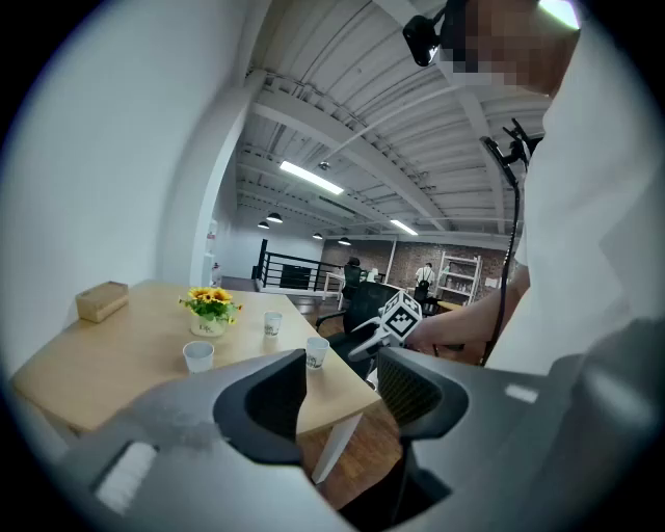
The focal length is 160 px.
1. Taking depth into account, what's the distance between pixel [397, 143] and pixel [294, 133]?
~1.62 m
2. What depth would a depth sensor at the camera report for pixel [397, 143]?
Close to 1.87 m.
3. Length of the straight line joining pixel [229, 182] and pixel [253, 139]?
It's about 1.21 m.
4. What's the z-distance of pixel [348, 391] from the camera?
Close to 0.39 m.
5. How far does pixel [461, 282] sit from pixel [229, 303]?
4.64 m
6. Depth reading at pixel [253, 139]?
The depth is 2.26 m.
